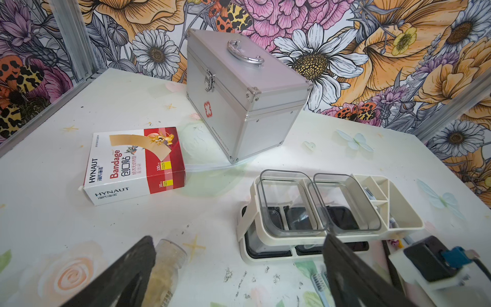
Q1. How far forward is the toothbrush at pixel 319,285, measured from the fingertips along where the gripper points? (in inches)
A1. about 3.1 in

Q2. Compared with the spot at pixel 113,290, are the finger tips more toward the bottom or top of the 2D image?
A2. top

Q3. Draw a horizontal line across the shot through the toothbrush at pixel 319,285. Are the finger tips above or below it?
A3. above

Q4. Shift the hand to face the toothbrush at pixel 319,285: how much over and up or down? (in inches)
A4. 4.6 in right, 7.7 in down

